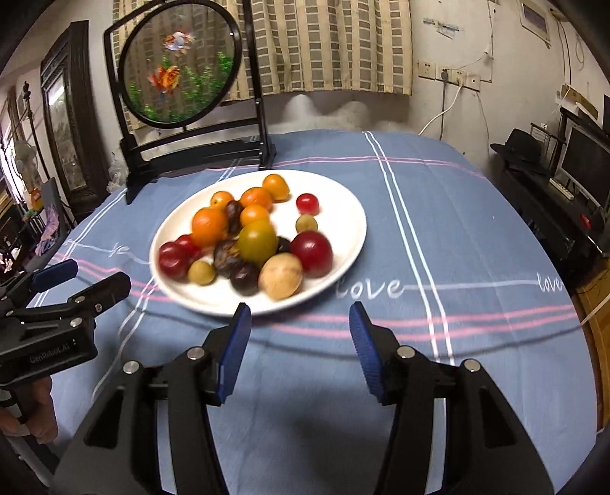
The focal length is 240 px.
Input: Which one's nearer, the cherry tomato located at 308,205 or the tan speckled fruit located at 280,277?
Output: The tan speckled fruit, it seems.
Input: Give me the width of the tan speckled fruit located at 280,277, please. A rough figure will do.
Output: My estimate is 3 cm.
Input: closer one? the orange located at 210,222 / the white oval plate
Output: Looks like the orange.
